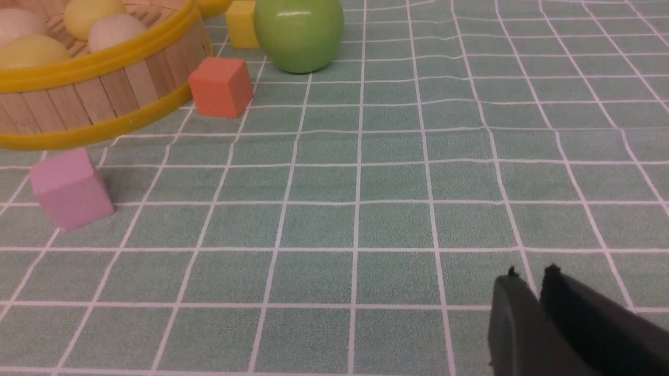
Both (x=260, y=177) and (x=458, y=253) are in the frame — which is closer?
(x=458, y=253)

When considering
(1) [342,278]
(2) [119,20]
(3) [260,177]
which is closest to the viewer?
(1) [342,278]

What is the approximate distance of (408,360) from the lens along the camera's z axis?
21.4cm

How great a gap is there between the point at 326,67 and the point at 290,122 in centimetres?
8.6

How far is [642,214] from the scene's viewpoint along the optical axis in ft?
0.83

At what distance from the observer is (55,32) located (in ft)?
1.56

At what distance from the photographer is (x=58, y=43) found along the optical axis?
1.187ft

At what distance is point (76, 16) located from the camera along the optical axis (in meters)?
0.48

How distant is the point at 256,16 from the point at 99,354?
11.32 inches

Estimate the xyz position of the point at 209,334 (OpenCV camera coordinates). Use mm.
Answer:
(-67, 69, 237)

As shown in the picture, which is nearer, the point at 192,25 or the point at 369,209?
the point at 369,209

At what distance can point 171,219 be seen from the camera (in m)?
0.30

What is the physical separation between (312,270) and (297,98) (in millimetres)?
184

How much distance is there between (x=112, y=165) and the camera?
1.145 feet

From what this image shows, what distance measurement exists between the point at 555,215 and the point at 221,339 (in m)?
0.19

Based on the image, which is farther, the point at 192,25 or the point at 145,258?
the point at 192,25

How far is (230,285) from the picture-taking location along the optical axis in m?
0.26

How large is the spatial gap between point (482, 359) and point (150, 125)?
307 millimetres

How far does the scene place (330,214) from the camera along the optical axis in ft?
0.94

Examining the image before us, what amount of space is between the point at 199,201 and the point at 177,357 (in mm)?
112

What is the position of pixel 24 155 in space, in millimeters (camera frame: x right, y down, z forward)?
(-246, -32, 366)

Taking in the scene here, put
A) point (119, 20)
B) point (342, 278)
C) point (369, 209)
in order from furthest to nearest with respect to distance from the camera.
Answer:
1. point (119, 20)
2. point (369, 209)
3. point (342, 278)

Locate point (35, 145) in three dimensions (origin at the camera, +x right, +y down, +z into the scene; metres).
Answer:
(-0.235, -0.039, 0.361)
